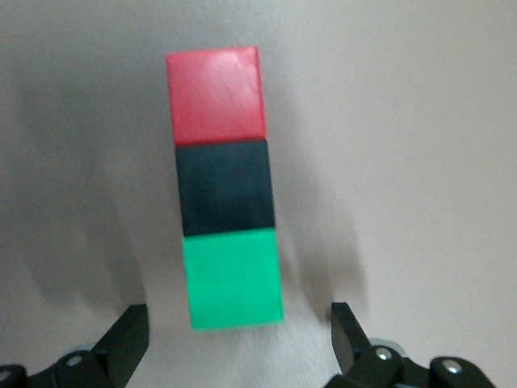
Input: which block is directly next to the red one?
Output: The dark, nearly black block is directly next to the red one.
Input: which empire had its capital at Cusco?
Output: The Inca Empire
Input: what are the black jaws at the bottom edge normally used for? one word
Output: Gripping
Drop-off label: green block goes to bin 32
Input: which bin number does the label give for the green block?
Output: The label says bin 32.
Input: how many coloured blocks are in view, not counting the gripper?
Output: There are three blocks.
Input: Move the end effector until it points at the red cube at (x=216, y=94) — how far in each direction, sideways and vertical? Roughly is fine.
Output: Correction is 0 inches to the left and 4 inches up.
